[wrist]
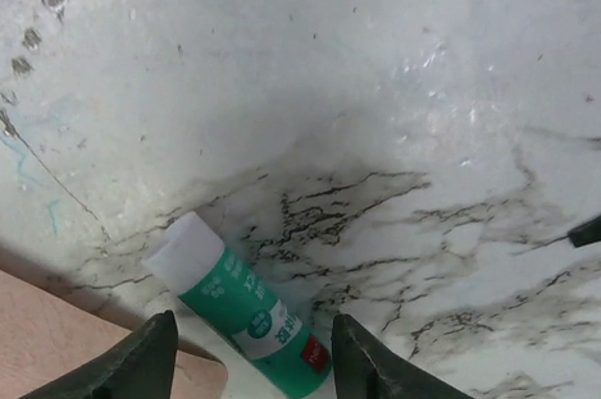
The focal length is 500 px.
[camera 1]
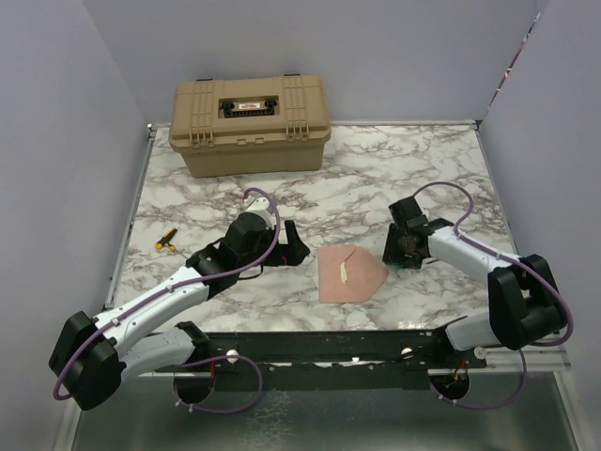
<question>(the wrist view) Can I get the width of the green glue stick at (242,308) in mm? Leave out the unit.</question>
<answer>18</answer>
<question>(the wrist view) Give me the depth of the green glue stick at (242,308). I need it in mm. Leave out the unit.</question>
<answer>133</answer>
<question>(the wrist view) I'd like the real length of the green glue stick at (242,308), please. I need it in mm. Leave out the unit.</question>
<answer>61</answer>
